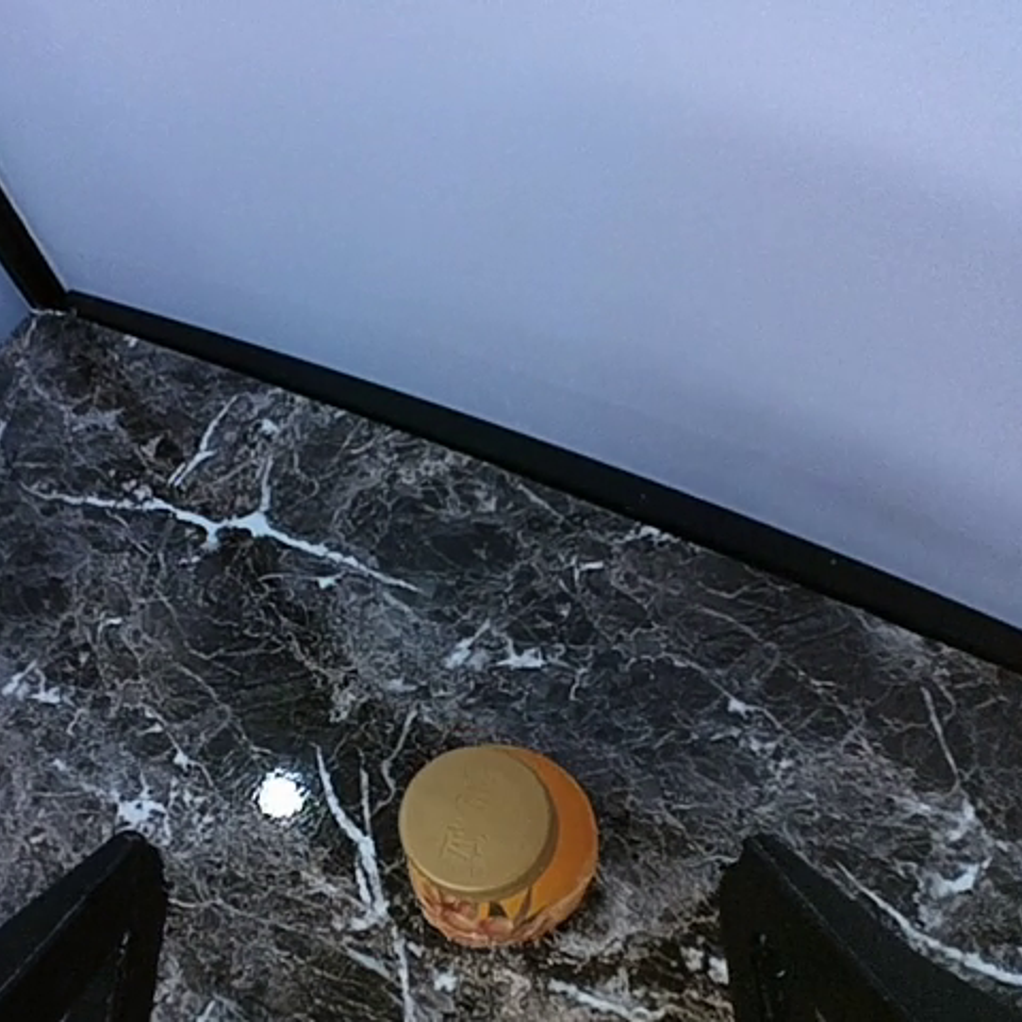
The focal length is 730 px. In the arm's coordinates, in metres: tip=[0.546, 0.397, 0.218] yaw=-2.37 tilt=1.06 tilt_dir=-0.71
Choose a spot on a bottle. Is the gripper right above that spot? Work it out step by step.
Bottle: pixel (495, 818)
Where the gripper would land: (509, 919)
Offset right in the picture: about 0.000 m
Offset up in the picture: about 0.024 m
Picture right, in the arm's axes = (cos(yaw), sin(yaw)) = (cos(-2.37), sin(-2.37)) = (-0.717, -0.697)
Picture up, in the arm's axes = (-sin(yaw), cos(yaw)) = (0.697, -0.717)
Move = offset right * picture right + offset up * picture up = 0.000 * (-0.717, -0.697) + 0.024 * (0.697, -0.717) = (0.017, -0.017) m
New position = tip + move = (0.546, 0.397) + (0.017, -0.017) = (0.563, 0.380) m
Distance to move = sqrt(0.017^2 + (-0.017)^2) = 0.024 m
Lined up (within 0.02 m)? 0.024 >= 0.02, so no
